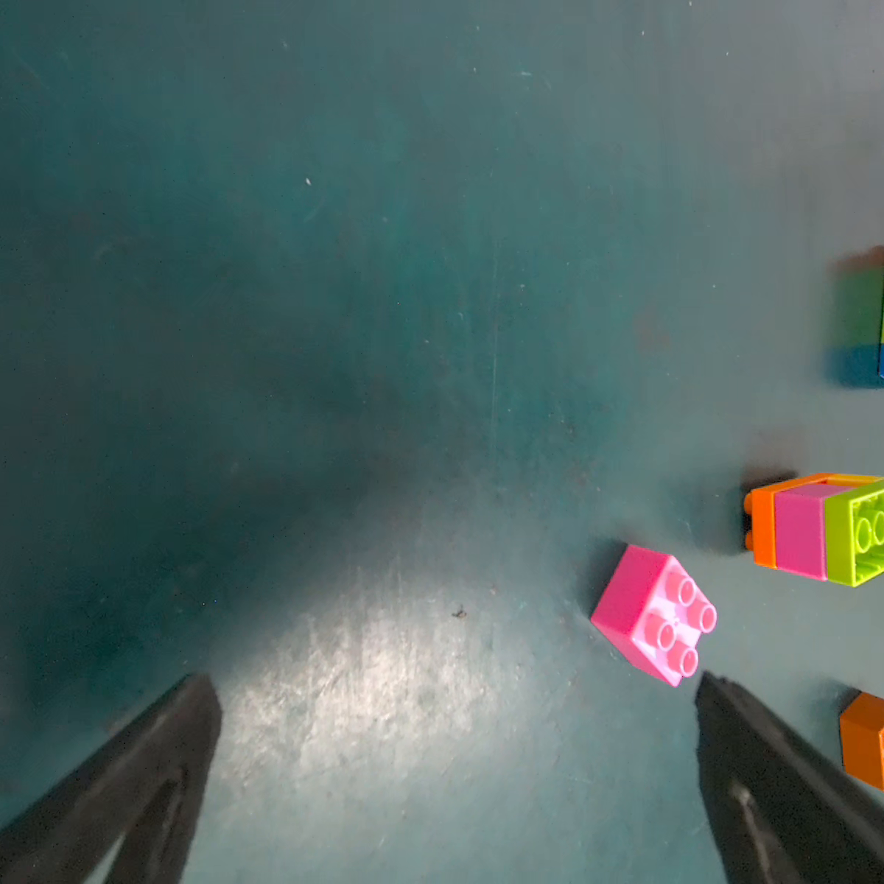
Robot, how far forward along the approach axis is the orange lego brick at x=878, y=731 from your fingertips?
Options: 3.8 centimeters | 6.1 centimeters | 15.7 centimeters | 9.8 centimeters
9.8 centimeters
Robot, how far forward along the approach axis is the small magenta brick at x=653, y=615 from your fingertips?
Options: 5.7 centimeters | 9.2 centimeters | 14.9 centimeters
5.7 centimeters
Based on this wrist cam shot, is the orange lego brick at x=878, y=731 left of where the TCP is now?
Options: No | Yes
No
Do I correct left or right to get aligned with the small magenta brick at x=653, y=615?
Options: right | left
right
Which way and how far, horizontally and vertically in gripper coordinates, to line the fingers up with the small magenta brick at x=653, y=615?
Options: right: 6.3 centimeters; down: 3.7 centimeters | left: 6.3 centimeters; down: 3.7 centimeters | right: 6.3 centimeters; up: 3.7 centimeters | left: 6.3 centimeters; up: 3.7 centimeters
right: 6.3 centimeters; down: 3.7 centimeters
